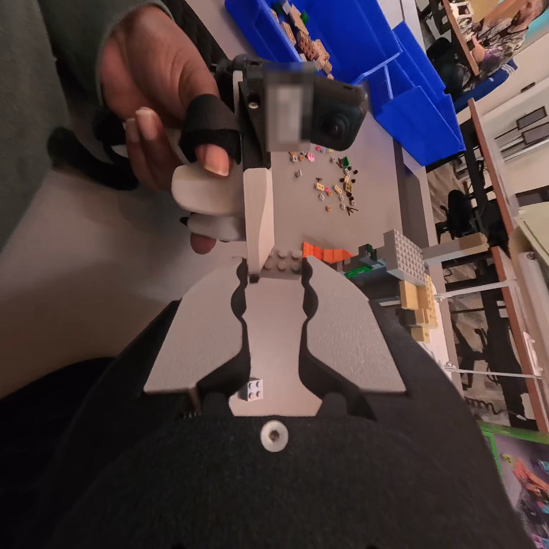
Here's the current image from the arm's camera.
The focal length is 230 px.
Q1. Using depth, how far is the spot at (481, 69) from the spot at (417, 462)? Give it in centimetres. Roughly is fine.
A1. 424 cm

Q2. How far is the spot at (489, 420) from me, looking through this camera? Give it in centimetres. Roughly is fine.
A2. 230 cm

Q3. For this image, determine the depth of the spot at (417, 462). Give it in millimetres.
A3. 46 mm

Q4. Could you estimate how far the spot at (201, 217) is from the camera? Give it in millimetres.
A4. 156 mm

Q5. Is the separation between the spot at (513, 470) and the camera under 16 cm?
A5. Nope

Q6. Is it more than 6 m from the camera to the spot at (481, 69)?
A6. Nope

